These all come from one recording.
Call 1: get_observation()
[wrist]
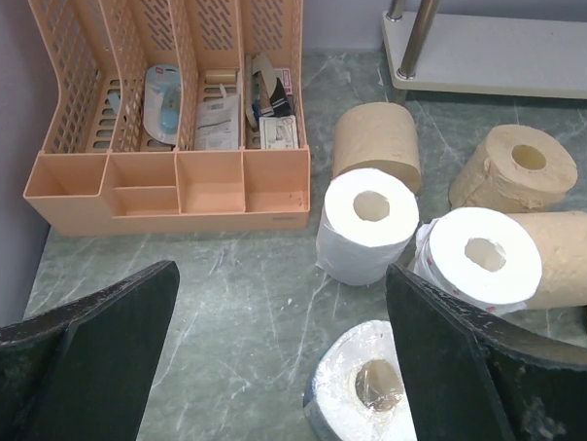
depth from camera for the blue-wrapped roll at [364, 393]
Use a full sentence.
Measured from the camera, the blue-wrapped roll at [364, 393] is 310 millimetres away.
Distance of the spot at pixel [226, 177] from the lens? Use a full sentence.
By my estimate, the spot at pixel [226, 177] is 507 millimetres from the camera.
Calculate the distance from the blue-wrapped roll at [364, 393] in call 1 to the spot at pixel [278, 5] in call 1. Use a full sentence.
The estimated distance from the spot at pixel [278, 5] in call 1 to the blue-wrapped roll at [364, 393] in call 1 is 539 millimetres.
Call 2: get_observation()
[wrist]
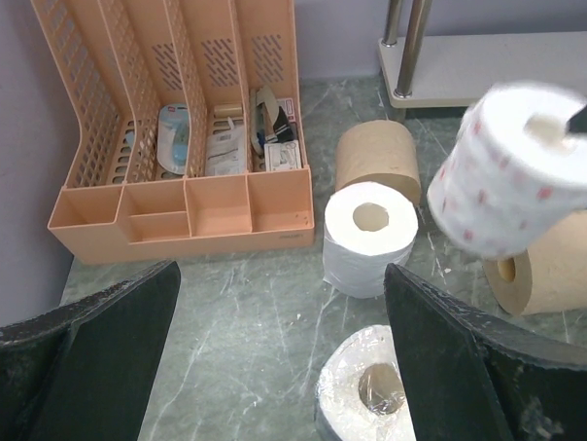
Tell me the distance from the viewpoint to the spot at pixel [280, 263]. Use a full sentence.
The distance from the camera to the spot at pixel [280, 263] is 517 millimetres.
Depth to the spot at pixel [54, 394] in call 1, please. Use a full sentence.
From the lens, the spot at pixel [54, 394] in call 1 is about 78 millimetres away.
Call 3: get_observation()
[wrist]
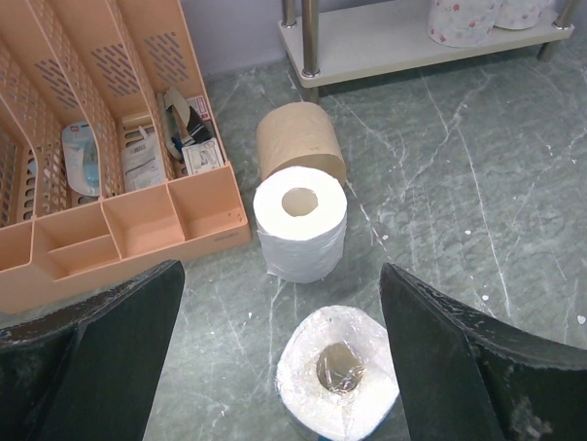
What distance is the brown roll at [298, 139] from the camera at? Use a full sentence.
The brown roll at [298, 139] lies at roughly 482 millimetres from the camera.
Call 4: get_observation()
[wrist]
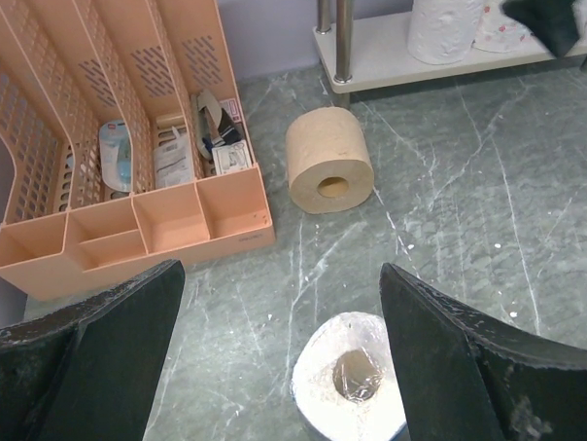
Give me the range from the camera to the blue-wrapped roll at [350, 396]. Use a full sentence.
From where the picture was taken, the blue-wrapped roll at [350, 396] is about 301 millimetres away.
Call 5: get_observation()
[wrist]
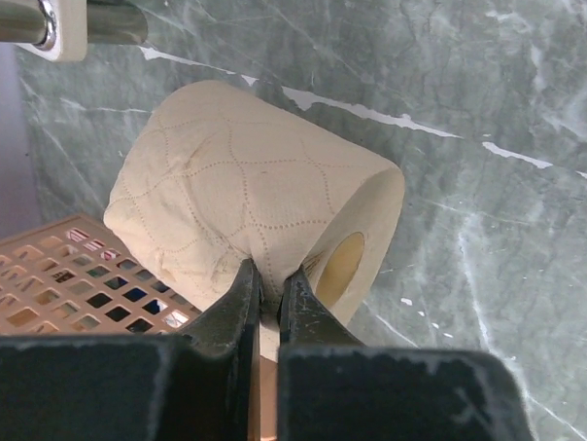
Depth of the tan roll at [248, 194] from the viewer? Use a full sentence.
The distance between the camera and the tan roll at [248, 194] comes out to 134 millimetres.
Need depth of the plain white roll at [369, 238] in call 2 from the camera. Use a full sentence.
The z-distance from the camera to the plain white roll at [369, 238] in call 2 is 415 millimetres.
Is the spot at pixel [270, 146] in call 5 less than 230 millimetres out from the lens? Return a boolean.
True
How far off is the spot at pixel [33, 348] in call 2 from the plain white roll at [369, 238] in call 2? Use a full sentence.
The distance of the plain white roll at [369, 238] in call 2 from the spot at pixel [33, 348] in call 2 is about 368 millimetres.
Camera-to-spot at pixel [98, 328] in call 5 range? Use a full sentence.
Measured from the camera, the spot at pixel [98, 328] in call 5 is 252 millimetres away.
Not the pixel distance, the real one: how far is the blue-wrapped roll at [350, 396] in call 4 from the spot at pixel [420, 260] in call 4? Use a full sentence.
Measured point to point, the blue-wrapped roll at [350, 396] in call 4 and the spot at pixel [420, 260] in call 4 are 241 millimetres apart.
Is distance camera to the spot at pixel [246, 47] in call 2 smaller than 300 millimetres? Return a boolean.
False
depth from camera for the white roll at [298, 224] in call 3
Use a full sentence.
The depth of the white roll at [298, 224] in call 3 is 412 millimetres.
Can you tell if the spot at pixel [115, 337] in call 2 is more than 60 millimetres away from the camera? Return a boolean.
True
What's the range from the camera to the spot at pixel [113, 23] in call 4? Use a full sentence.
The spot at pixel [113, 23] in call 4 has a depth from the camera of 548 millimetres.
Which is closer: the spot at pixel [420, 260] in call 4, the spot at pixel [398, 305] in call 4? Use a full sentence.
Checking the spot at pixel [420, 260] in call 4 against the spot at pixel [398, 305] in call 4, the one with less depth is the spot at pixel [398, 305] in call 4.
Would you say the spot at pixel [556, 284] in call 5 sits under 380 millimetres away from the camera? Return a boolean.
True
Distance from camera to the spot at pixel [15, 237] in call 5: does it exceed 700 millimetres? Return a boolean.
False
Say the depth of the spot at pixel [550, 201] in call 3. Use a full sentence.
The camera depth at the spot at pixel [550, 201] in call 3 is 533 millimetres.
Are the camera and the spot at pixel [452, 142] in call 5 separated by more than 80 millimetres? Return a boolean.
True
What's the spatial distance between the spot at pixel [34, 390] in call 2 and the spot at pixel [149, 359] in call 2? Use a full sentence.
A string stretched from the spot at pixel [34, 390] in call 2 to the spot at pixel [149, 359] in call 2 would measure 53 millimetres.
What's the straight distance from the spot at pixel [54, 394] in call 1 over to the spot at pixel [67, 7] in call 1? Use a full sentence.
The segment joining the spot at pixel [54, 394] in call 1 and the spot at pixel [67, 7] in call 1 has a length of 623 millimetres.
